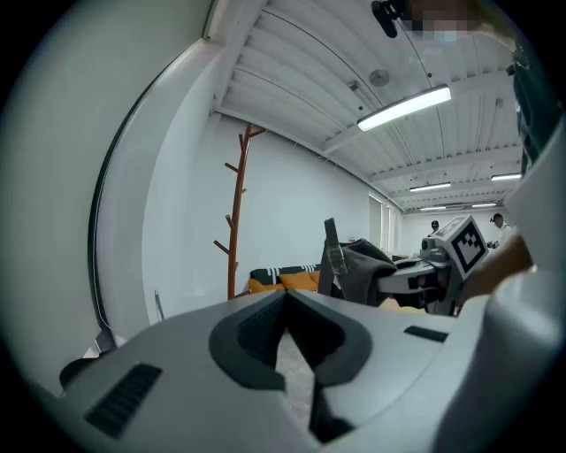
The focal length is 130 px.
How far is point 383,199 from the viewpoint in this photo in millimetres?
3674

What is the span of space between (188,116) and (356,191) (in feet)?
10.41

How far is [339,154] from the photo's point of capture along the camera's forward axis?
89.76 inches

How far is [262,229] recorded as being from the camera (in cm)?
165.0

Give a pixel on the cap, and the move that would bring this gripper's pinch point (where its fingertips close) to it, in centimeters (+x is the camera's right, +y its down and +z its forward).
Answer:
(366, 271), offset (10.8, 0.9, 5.4)

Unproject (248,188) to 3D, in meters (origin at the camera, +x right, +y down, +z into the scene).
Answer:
(-0.422, -0.463, 1.565)

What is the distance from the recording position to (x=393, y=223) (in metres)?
4.20

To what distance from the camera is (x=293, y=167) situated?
190.9 cm

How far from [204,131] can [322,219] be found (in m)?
2.09

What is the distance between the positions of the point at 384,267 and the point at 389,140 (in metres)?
2.62

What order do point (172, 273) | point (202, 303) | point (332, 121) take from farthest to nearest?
point (332, 121)
point (202, 303)
point (172, 273)

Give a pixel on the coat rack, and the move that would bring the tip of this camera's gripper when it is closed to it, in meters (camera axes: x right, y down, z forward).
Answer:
(234,221), offset (-0.215, -0.075, 0.438)

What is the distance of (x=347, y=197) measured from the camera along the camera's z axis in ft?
8.46

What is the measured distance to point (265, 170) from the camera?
5.515ft

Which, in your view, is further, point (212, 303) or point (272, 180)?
point (272, 180)

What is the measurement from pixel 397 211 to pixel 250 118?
19.156ft

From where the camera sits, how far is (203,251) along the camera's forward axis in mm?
1292

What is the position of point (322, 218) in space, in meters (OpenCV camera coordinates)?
(0.650, -0.146, 2.183)

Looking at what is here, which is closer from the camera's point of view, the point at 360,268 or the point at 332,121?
the point at 360,268
